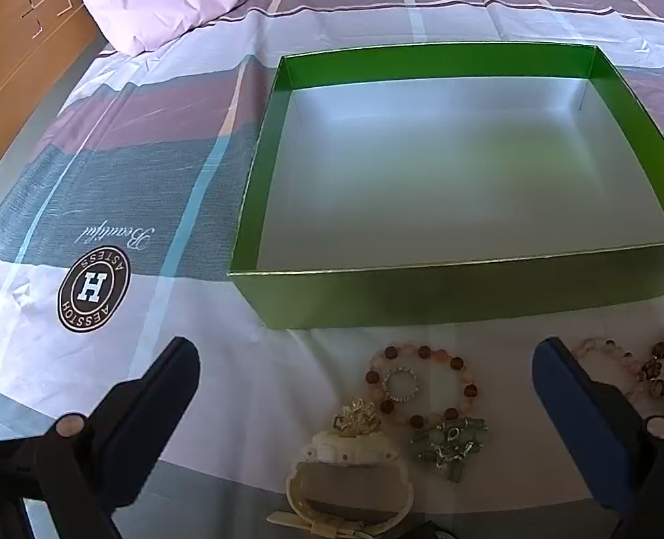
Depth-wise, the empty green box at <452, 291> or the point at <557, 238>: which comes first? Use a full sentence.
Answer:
Depth-wise, of the empty green box at <452, 291> and the point at <557, 238>, the nearer is the empty green box at <452, 291>.
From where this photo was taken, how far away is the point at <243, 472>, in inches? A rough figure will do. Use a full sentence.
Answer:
The point at <243, 472> sits 9 inches from the camera.
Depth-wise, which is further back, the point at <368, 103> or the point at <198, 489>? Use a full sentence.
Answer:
Given the point at <368, 103> and the point at <198, 489>, the farther one from the lens is the point at <368, 103>.
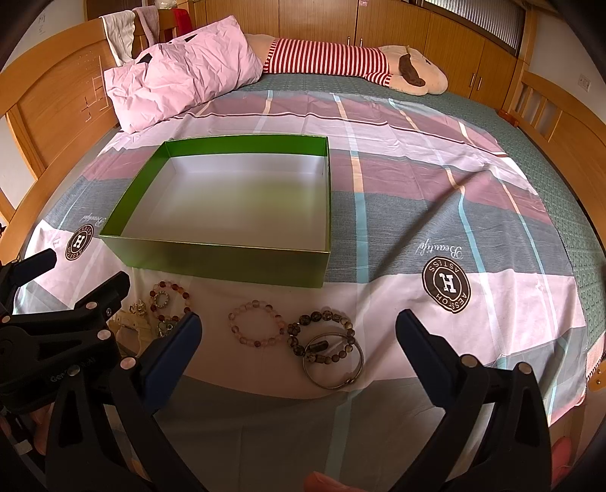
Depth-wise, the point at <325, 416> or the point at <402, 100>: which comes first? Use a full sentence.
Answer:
Depth-wise, of the point at <325, 416> and the point at <402, 100>, the nearer is the point at <325, 416>.
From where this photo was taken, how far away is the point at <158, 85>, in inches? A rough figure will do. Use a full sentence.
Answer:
The point at <158, 85> sits 19 inches from the camera.
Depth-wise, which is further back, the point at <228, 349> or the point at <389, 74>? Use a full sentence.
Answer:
Given the point at <228, 349> and the point at <389, 74>, the farther one from the lens is the point at <389, 74>.
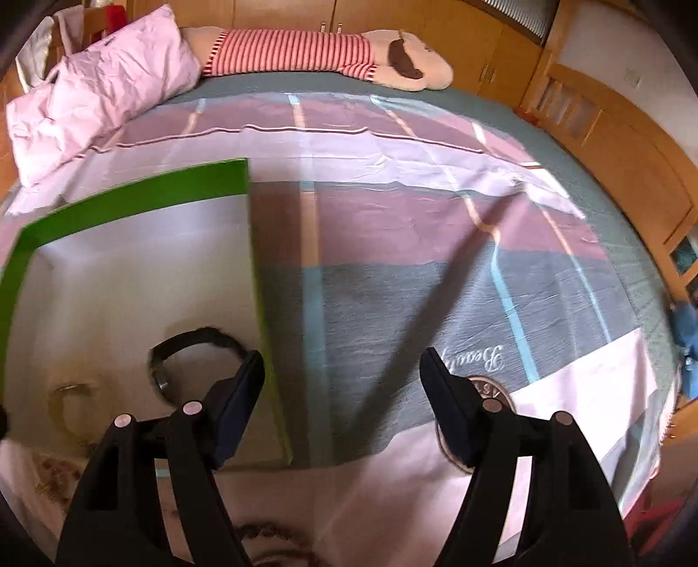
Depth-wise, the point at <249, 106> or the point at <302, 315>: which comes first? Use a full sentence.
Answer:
Depth-wise, of the point at <249, 106> and the point at <302, 315>, the nearer is the point at <302, 315>.
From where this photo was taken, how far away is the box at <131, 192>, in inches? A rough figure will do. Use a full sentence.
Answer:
The box at <131, 192> sits 6 inches from the camera.
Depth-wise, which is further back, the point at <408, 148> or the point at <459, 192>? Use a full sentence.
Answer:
Given the point at <408, 148> and the point at <459, 192>, the farther one from the lens is the point at <408, 148>.
